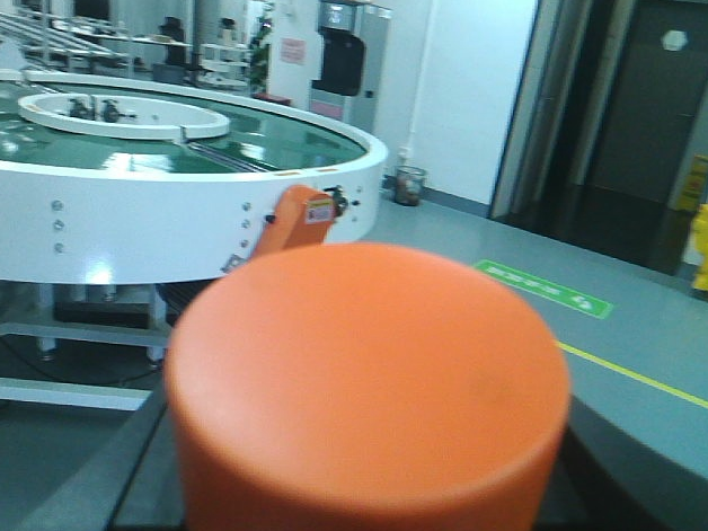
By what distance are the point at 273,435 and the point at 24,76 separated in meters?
2.685

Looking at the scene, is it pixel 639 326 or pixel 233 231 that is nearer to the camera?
pixel 233 231

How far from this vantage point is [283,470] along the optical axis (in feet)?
0.198

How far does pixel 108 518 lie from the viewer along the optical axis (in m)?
0.071

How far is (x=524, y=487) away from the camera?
0.214ft

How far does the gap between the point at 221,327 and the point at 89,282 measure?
1.203 meters

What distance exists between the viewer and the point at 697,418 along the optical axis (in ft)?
7.000

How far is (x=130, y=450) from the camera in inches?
3.32

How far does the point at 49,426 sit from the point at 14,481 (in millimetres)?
198

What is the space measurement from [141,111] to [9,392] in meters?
1.092

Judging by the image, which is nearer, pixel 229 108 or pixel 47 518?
pixel 47 518

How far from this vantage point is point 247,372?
6.9cm

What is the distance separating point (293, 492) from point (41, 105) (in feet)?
6.660

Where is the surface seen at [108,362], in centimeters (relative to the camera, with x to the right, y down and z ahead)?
(-82.3, 32.5, 189.1)

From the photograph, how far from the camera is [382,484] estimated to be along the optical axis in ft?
0.194

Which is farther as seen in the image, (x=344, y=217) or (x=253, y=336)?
(x=344, y=217)

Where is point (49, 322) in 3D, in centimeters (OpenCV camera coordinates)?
(-96.4, 18.1, 177.7)

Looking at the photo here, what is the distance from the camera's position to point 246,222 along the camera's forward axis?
4.170ft

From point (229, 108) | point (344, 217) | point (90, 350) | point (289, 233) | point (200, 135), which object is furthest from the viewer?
point (229, 108)

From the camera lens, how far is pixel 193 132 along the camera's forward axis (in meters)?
1.693

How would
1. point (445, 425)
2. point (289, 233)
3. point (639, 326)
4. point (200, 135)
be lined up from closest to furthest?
point (445, 425) → point (289, 233) → point (200, 135) → point (639, 326)

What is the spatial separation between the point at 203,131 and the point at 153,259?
0.683 metres

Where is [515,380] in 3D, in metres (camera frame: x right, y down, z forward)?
(0.020, 0.015, 0.072)
